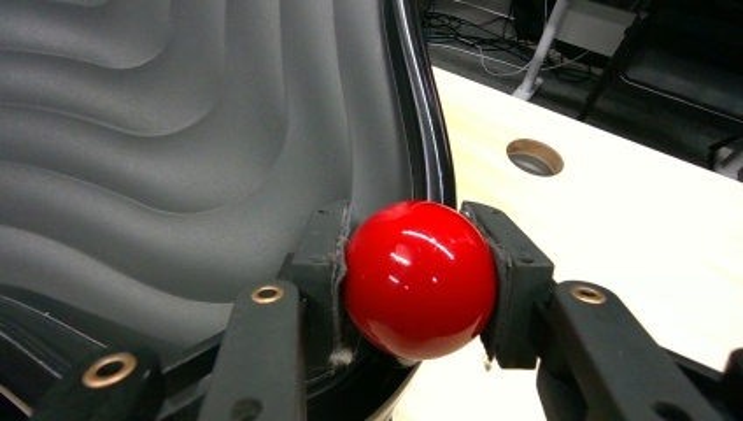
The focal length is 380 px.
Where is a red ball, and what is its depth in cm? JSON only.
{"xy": [419, 285], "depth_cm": 7.8}
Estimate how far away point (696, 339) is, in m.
0.230
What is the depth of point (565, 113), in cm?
151.1
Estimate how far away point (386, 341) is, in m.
0.082
